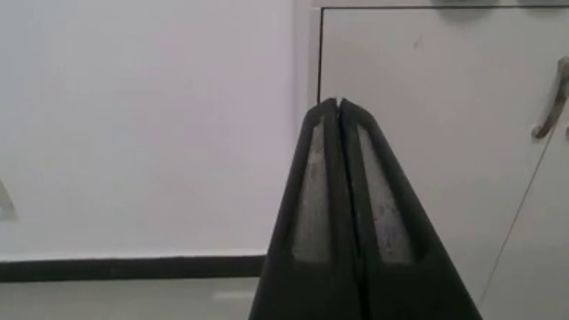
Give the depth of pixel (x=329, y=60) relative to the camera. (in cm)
About 39.4 cm.

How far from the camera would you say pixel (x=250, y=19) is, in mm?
About 651 mm.

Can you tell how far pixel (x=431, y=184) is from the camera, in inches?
About 19.8 in.

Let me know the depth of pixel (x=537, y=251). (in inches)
About 23.2 in.

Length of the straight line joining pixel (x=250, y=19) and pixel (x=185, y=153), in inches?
About 10.1 in.

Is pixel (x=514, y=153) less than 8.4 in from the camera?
No.

